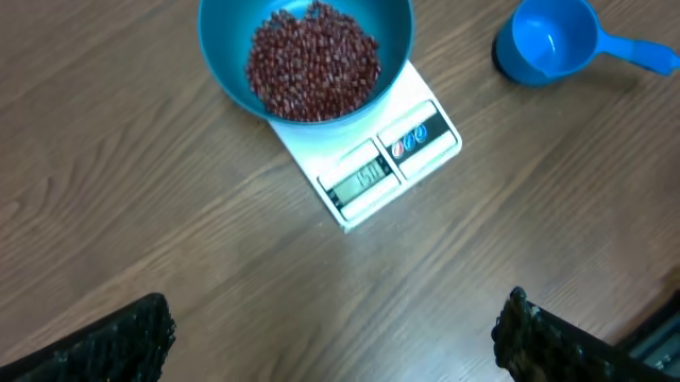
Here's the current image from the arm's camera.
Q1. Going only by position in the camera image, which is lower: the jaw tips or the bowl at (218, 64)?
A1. The jaw tips are lower in the camera image.

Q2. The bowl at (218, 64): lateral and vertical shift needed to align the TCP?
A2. Move 0.099 metres left and 0.043 metres up to align with the bowl at (218, 64).

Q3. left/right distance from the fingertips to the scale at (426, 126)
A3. 0.086 metres right or so.

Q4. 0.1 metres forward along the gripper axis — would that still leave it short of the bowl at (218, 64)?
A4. yes

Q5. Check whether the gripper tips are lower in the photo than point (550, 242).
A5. Yes.

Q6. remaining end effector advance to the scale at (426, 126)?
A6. Approximately 0.274 metres.

